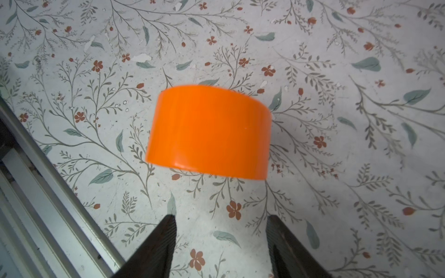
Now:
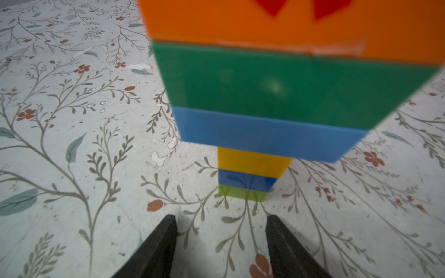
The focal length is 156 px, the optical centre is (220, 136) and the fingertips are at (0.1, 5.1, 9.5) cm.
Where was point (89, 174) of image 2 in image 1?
[135, 159]
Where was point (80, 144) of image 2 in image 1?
[122, 139]
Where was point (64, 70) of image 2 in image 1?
[84, 68]
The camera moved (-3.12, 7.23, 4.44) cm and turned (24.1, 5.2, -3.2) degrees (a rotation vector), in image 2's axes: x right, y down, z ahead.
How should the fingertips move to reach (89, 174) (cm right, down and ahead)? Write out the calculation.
Match in image 1: (135, 159)
Lens distortion: small
Corrected for the turn = (135, 159) rotated by (-24.1, -5.2, 3.2) degrees = (95, 233)
Disparity in y = 233 - 174 = 59 px
Pixels from centre = 233 - 136 = 97 px
Depth = (focal length · move down - pixels from centre · move ahead) / disparity = (156 · 7.23 - 97 · 4.44) / 59 = (1127.88 - 430.68) / 59 = 697.2 / 59 = 11.8 cm
Right of the camera ≈ -9.9 cm
Down from the camera ≈ 2.7 cm
Offset = (right, down, depth) - fingertips = (-9.9, 2.7, 11.8) - (0.1, 5.1, 9.5) = (-10.0, -2.4, 2.3) cm
Between the fingers? no
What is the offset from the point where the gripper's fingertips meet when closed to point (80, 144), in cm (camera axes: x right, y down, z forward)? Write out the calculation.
Match in image 1: (122, 139)
Lens distortion: small
Corrected for the turn = (122, 139) rotated by (-24.1, -5.2, 3.2) degrees = (87, 205)
Disparity in y = 205 - 144 = 61 px
Pixels from centre = 205 - 136 = 69 px
Depth = (focal length · move down - pixels from centre · move ahead) / disparity = (156 · 7.23 - 69 · 4.44) / 61 = (1127.88 - 306.36) / 61 = 821.52 / 61 = 13.5 cm
Right of the camera = (x - centre x) · depth / focal length = (80 - 220) · 13.5 / 156 = -12.1 cm
Down from the camera = (y - centre y) · depth / focal length = (144 - 136) · 13.5 / 156 = 0.7 cm
Offset = (right, down, depth) - fingertips = (-12.1, 0.7, 13.5) - (0.1, 5.1, 9.5) = (-12.2, -4.4, 4.0) cm
Between the fingers? no
